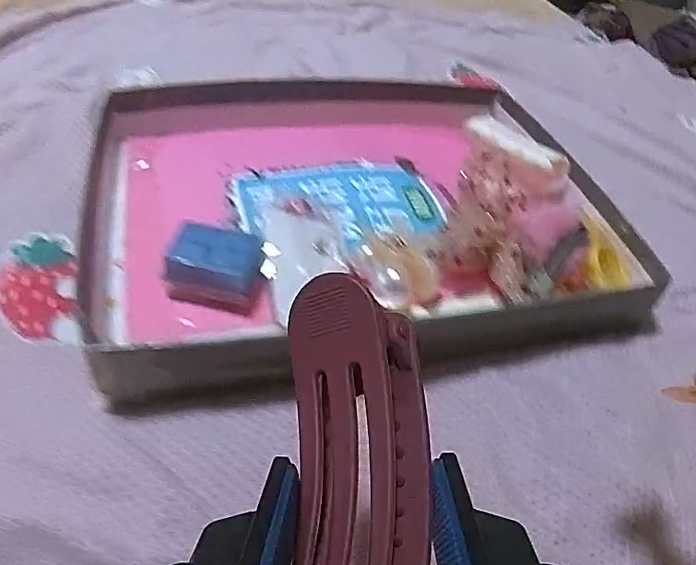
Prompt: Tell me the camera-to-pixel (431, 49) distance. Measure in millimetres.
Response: Around 562 mm

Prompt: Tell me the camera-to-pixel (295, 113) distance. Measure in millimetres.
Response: Around 402 mm

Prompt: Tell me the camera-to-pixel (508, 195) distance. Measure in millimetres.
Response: Around 323 mm

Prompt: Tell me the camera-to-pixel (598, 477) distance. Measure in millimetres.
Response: Around 231 mm

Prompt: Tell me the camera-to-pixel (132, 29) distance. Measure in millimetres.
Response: Around 496 mm

